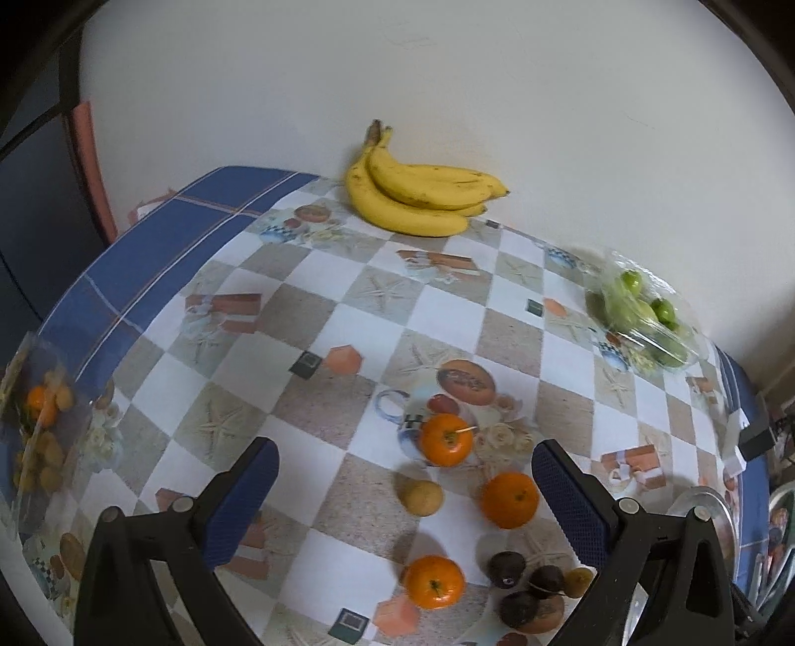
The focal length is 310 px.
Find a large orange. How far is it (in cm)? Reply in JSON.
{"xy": [509, 499], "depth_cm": 17.1}
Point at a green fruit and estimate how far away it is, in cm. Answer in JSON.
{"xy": [630, 279], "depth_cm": 33.3}
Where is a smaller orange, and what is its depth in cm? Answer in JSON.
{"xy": [445, 443], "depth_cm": 19.1}
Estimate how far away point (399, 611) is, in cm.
14.5
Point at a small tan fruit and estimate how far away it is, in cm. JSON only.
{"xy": [423, 496], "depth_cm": 17.7}
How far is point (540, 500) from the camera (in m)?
0.199
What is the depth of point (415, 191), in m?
0.329
